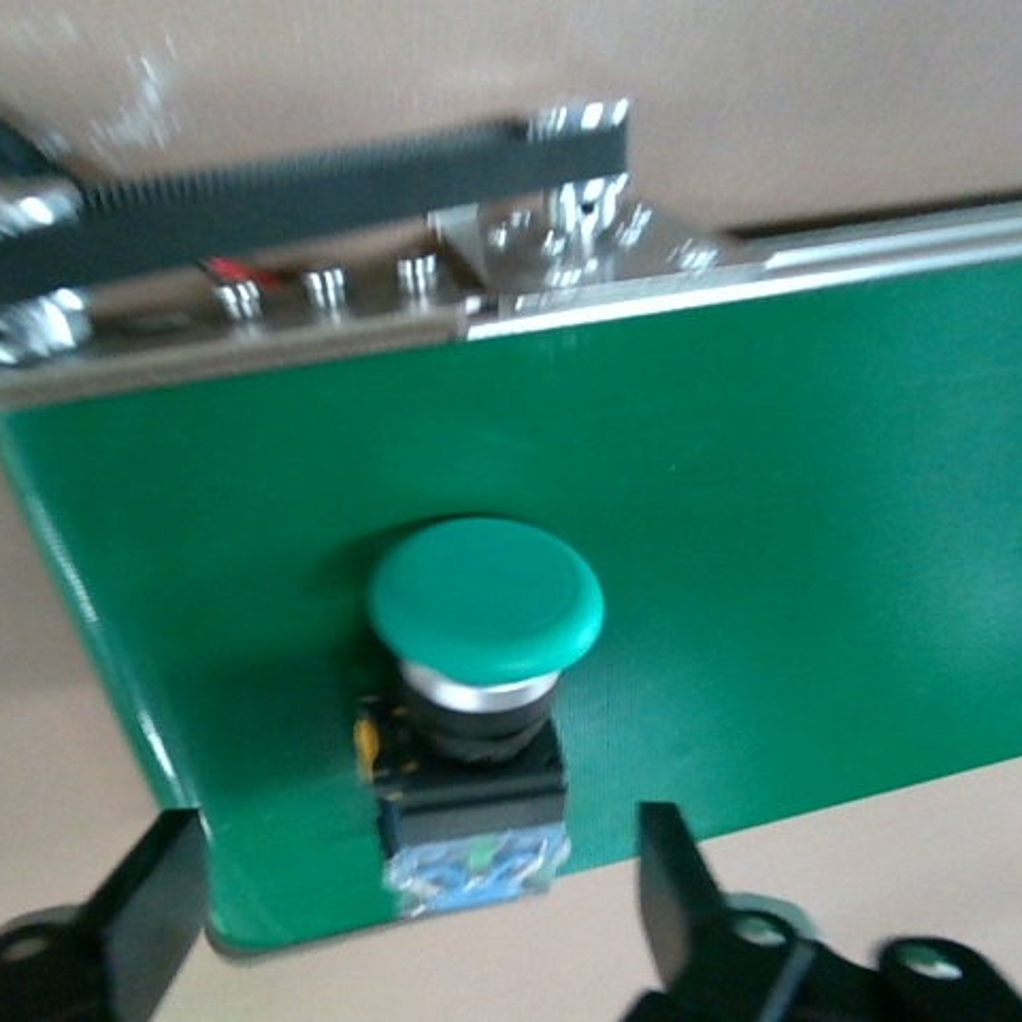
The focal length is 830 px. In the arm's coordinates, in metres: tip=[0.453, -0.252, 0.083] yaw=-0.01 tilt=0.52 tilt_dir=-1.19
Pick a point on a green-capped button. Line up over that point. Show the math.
Green-capped button: pixel (486, 601)
Going straight down, the gripper lands at: (425, 831)
Gap right in the picture ≈ 0.014 m
Gap up in the picture ≈ 0.051 m
Picture right, in the arm's axes = (cos(yaw), sin(yaw)) = (cos(-0.01), sin(-0.01)) = (1.000, -0.010)
Picture up, in the arm's axes = (-sin(yaw), cos(yaw)) = (0.010, 1.000)
Move = gap right × picture right + gap up × picture up = 0.014 × (1.000, -0.010) + 0.051 × (0.010, 1.000) = (0.015, 0.051) m
Target = tip + move = (0.453, -0.252) + (0.015, 0.051) = (0.468, -0.201) m
Distance to move = √(0.015² + 0.051²) = 0.053 m
Lined up before the move (within 0.02 m)? 0.053 ≥ 0.02, so no
